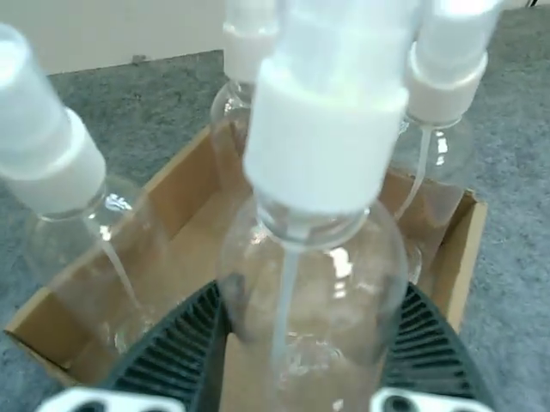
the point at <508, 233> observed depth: 21.9 centimetres
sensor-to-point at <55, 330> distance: 16.6 centimetres
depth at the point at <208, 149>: 22.5 centimetres
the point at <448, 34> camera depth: 9.7 centimetres
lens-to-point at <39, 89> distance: 7.8 centimetres
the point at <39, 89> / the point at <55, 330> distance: 12.6 centimetres
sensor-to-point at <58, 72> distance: 34.1 centimetres
